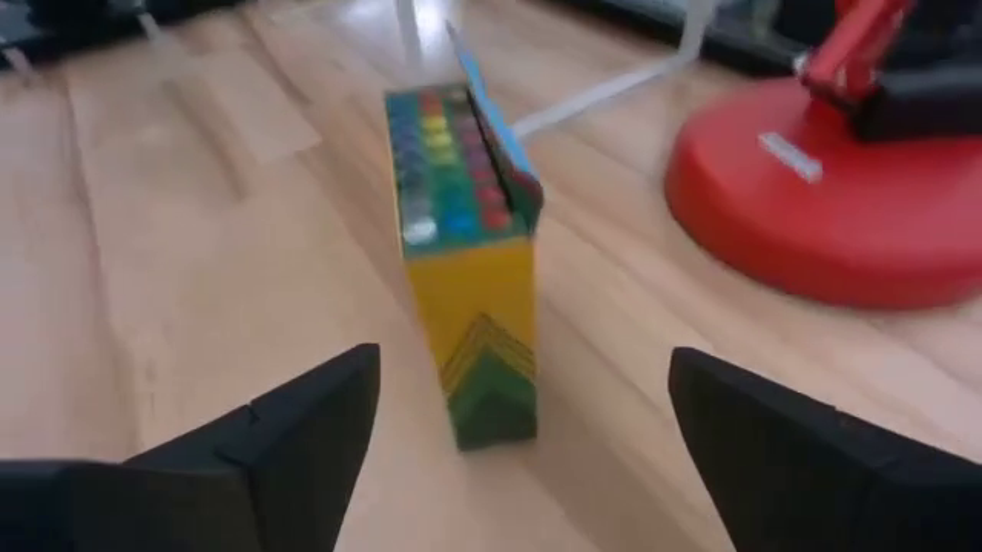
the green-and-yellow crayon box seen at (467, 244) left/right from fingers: left by 1.5 centimeters
